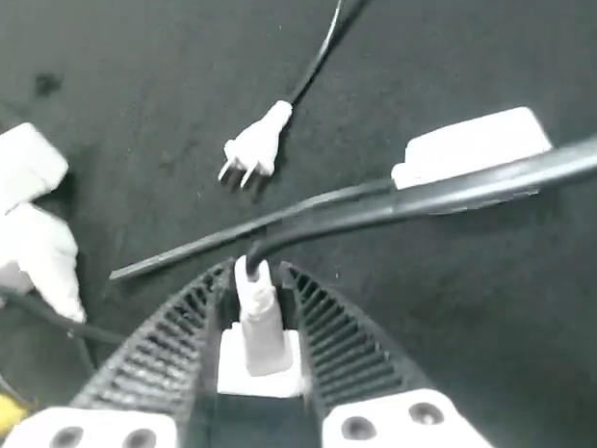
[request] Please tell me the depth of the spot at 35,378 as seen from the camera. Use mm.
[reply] 186 mm.
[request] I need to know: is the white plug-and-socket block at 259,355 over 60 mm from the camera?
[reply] Yes.
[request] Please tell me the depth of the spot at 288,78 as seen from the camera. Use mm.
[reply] 230 mm.
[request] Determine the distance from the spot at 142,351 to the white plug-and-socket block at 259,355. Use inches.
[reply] 1.8 in.
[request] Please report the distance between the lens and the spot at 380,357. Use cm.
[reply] 9.2 cm.
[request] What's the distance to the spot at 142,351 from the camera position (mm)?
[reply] 92 mm.
